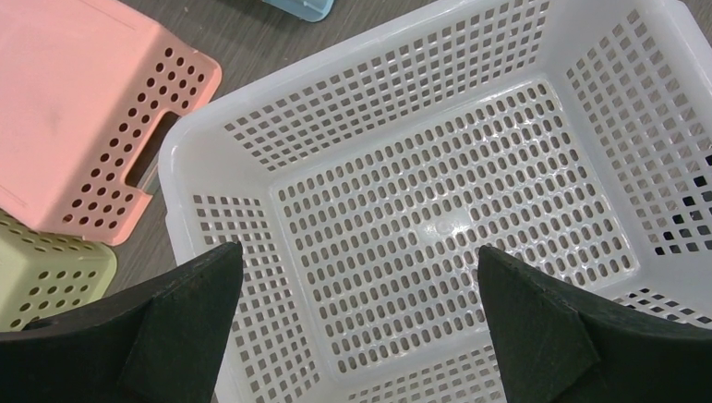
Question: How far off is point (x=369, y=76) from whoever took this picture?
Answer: around 28.8 cm

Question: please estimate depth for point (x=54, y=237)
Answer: around 35.7 cm

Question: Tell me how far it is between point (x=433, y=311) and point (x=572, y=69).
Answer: around 22.7 cm

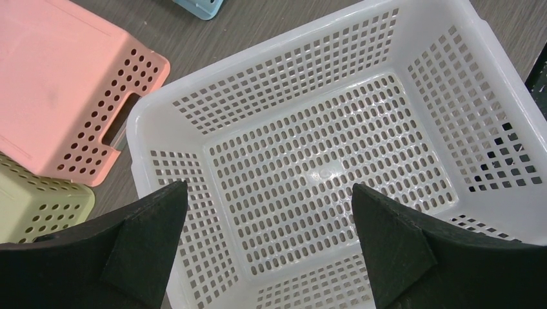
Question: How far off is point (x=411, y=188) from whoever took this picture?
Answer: around 32.7 cm

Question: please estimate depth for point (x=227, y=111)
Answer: around 32.7 cm

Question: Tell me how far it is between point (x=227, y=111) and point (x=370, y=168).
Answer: around 18.5 cm

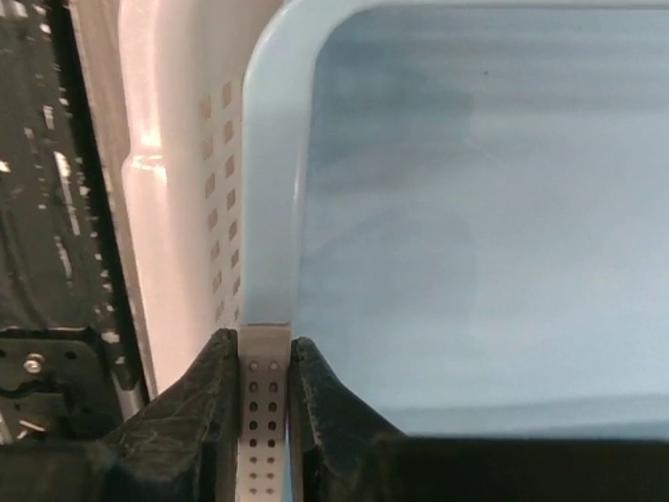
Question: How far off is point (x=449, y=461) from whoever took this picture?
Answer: around 3.4 cm

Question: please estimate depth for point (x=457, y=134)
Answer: around 20.6 cm

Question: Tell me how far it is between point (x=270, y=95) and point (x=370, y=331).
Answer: around 16.2 cm

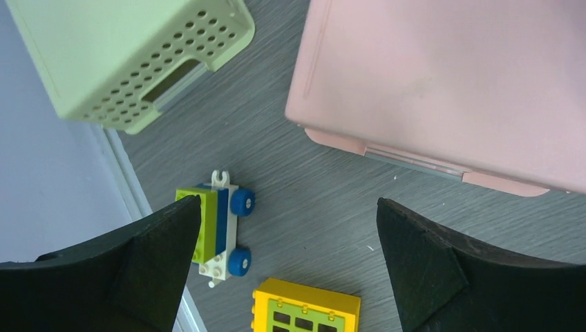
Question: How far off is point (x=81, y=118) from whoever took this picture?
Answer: around 29.9 cm

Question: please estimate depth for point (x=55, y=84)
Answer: around 28.5 cm

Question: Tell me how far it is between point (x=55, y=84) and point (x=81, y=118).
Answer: around 3.8 cm

